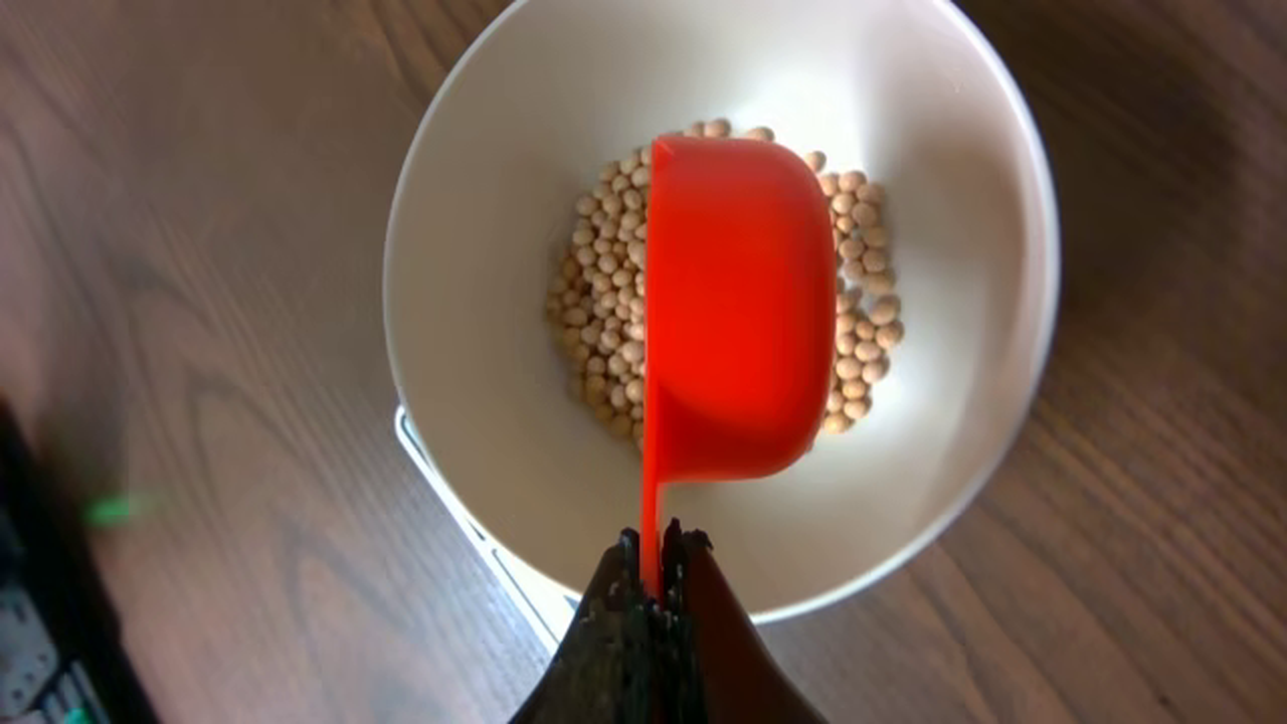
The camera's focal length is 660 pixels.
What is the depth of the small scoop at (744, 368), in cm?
9.7
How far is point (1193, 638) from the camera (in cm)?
19.8
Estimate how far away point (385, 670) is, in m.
0.320
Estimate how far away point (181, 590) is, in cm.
38.1
